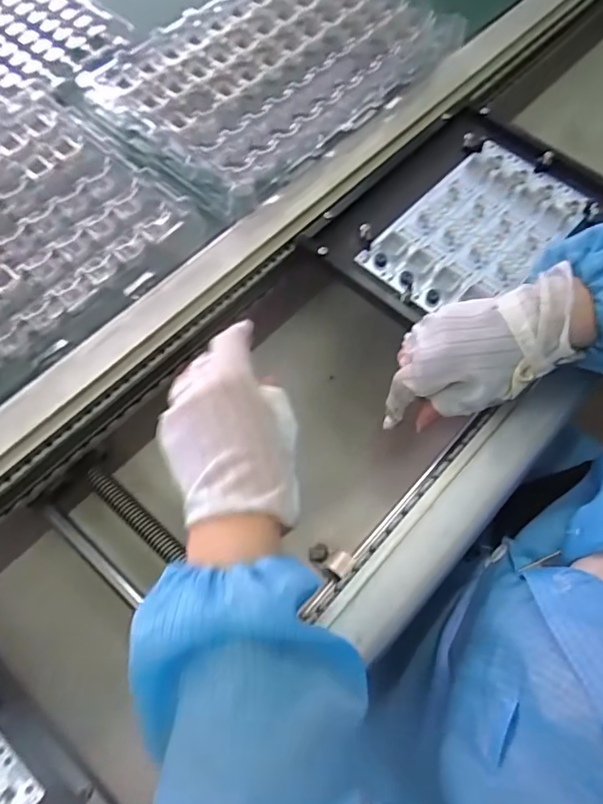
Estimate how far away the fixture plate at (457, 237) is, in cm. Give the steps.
Edge pixels: (403, 299), (544, 174)
Real size ~ 17.8 cm
Size in pixels = sqrt((544 - 403)**2 + (299 - 174)**2) = 188 px
Focal length ~ 530 px
Distance = focal length * real size / size in pixels = 530 * 17.8 / 188 = 50.2 cm
